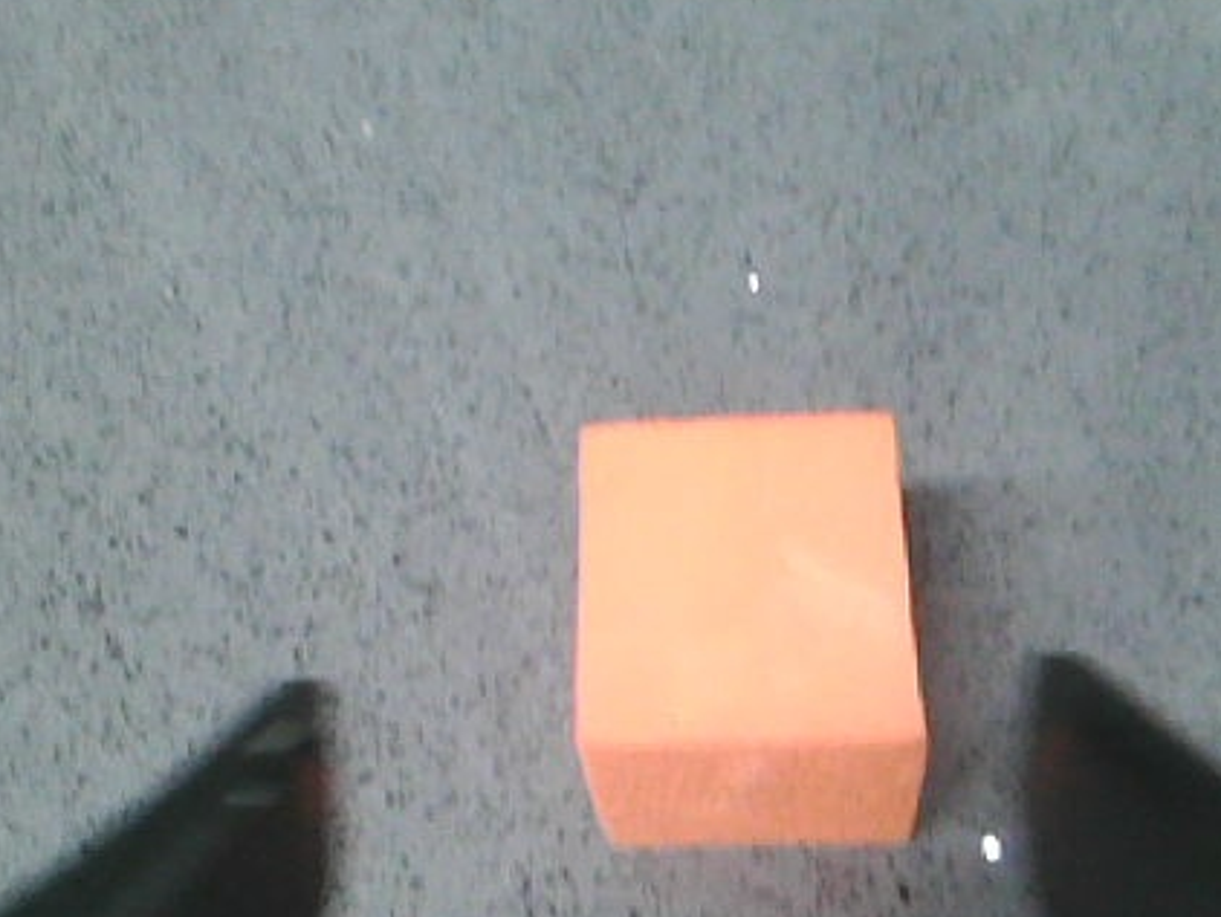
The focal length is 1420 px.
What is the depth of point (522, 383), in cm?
34.8
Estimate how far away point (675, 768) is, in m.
0.242
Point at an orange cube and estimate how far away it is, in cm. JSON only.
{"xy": [745, 643], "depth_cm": 24.1}
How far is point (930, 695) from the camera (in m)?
0.297
